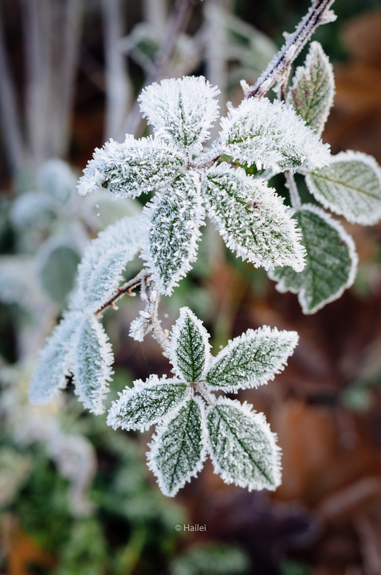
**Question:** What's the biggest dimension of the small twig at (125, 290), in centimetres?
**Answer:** 2.3 cm

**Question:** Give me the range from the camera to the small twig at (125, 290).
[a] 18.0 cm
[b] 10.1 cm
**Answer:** a

